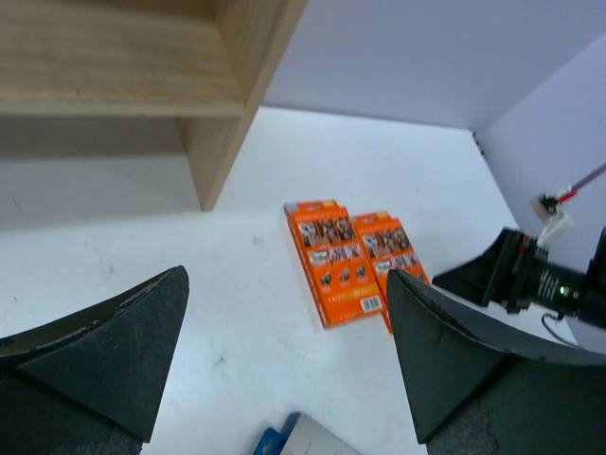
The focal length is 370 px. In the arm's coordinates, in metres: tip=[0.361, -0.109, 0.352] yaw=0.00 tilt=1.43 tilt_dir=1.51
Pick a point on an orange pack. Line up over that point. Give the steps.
Orange pack: pixel (342, 280)
Where the gripper would land: (177, 386)
Error right in the image: about 0.201 m
Error up in the image: about 0.156 m
Image right, in the arm's axes = (cos(yaw), sin(yaw)) = (cos(0.00), sin(0.00)) = (1.000, 0.000)
Image up, in the arm's axes = (-sin(yaw), cos(yaw)) = (0.000, 1.000)
Move = error right * image right + error up * image up = 0.201 * (1.000, 0.000) + 0.156 * (0.000, 1.000) = (0.201, 0.156) m
Target = tip + move = (0.361, -0.109) + (0.201, 0.156) = (0.562, 0.047) m
Length of the move = sqrt(0.201^2 + 0.156^2) = 0.254 m
Already lined up (within 0.02 m)? 0.254 >= 0.02, so no
